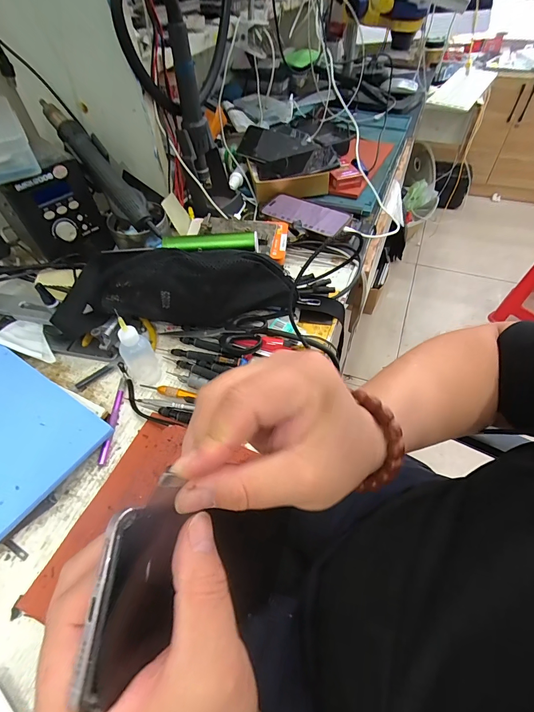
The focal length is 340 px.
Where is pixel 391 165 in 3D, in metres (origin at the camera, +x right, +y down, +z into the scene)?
(0.290, -0.442, 0.796)

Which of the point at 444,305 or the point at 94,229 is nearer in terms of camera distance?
the point at 94,229

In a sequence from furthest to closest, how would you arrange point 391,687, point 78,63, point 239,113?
point 239,113 > point 78,63 > point 391,687

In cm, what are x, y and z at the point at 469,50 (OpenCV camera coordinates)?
(100.2, -150.9, 168.8)

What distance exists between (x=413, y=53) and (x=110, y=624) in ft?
6.132

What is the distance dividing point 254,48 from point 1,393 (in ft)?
2.664

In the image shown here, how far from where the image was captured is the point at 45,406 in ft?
1.327

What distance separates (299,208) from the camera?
2.159 feet

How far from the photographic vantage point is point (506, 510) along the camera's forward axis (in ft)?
0.754

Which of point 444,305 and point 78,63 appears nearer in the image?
point 78,63

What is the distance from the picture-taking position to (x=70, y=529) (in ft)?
1.124

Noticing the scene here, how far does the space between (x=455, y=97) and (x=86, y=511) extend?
1.782m

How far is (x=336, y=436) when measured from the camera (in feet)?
0.579

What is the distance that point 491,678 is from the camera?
185 mm

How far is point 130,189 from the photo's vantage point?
54.9 cm

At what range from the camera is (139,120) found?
561 mm

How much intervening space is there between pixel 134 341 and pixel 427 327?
1.406 metres

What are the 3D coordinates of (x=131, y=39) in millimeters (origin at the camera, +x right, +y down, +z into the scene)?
(-185, -435, 484)

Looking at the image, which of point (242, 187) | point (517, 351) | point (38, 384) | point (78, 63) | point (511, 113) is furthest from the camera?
point (511, 113)

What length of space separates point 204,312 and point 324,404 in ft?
1.108

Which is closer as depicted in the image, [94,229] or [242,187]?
[94,229]

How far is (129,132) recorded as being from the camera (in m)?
0.589

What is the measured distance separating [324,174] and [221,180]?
20.4 centimetres
